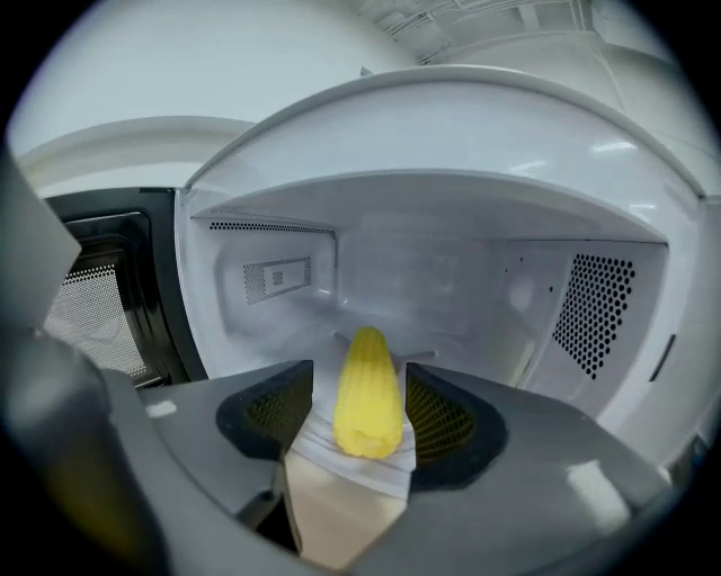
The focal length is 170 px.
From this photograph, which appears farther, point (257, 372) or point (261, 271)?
point (261, 271)

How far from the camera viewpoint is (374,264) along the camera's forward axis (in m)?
0.35

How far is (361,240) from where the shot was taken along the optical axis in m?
0.36

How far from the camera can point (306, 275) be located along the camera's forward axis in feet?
1.07

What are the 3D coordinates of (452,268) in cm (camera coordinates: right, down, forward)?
(16.8, -2.4, 28.8)

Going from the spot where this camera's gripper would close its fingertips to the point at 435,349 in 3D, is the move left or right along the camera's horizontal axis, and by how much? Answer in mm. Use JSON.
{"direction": "right", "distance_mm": 125}

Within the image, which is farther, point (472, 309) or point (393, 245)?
point (393, 245)

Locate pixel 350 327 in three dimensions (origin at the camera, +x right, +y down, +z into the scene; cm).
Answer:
(-1.7, 8.4, 29.9)

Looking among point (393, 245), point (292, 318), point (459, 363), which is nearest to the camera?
point (459, 363)

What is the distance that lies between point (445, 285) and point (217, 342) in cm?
35.2

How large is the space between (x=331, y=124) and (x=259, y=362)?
0.26 m

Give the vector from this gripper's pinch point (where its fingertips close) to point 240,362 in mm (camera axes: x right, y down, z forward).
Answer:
(-146, 51, 72)

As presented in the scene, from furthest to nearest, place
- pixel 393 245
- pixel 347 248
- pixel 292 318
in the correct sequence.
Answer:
pixel 347 248
pixel 393 245
pixel 292 318

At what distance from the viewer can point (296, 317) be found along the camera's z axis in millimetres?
295

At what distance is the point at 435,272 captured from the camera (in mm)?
303

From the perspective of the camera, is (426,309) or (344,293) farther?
(344,293)

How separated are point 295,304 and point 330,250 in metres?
0.14

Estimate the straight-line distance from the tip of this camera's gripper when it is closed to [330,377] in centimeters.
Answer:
10.5

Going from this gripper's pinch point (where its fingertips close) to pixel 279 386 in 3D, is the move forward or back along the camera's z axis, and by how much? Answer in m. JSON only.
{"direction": "back", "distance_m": 0.041}

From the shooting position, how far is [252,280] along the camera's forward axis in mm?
211

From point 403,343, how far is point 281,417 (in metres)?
0.23

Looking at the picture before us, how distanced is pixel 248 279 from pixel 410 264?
0.904ft

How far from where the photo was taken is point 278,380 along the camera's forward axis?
68mm

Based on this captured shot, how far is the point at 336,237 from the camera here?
14.47 inches

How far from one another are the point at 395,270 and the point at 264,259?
0.780 ft

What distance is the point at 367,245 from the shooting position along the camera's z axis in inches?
13.88

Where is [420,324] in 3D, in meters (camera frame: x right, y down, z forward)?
(0.114, 0.082, 0.305)
